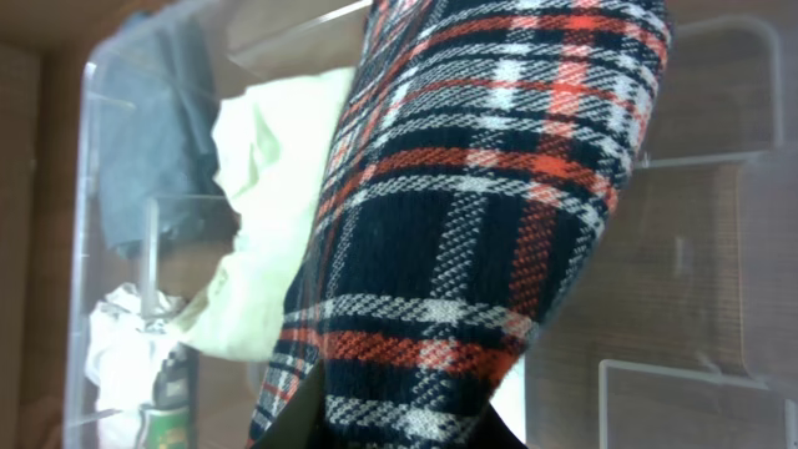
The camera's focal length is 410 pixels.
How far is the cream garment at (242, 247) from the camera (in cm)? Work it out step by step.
Actual span ≈ 17.6 cm
Edge pixels: (213, 354), (290, 79)
Span in the image = √((290 - 213)² + (354 - 79)²) = 286 px
Distance = focal length · actual span / span in the image = 410 · 17.6 / 286 = 25.2 cm
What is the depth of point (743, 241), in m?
0.191
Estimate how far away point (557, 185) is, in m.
0.063
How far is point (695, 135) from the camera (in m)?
0.203
